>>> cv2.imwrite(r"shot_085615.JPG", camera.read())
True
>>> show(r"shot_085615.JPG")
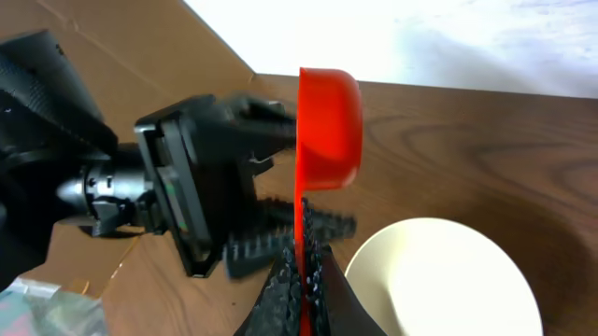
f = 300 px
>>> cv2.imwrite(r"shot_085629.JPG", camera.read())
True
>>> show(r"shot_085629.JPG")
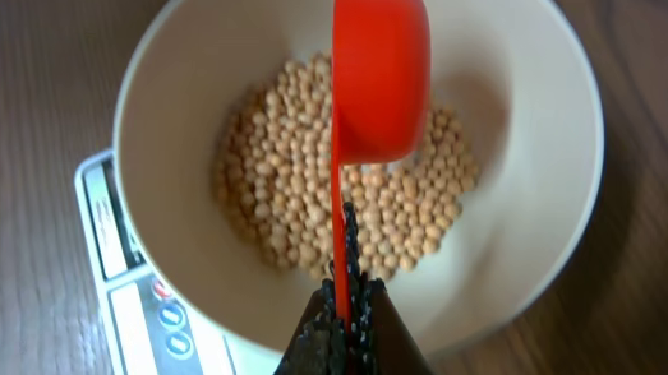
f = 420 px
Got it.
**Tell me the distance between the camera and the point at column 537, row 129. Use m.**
About 0.158 metres.

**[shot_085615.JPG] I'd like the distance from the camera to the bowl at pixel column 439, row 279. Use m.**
About 0.325 metres.

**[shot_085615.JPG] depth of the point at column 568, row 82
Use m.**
About 0.361 metres.

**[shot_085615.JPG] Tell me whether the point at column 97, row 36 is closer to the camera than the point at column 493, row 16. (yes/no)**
No.

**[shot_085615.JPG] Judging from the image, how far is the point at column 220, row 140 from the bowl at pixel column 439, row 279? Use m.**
About 0.297 metres.

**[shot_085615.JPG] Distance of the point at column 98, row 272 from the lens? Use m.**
About 0.861 metres.

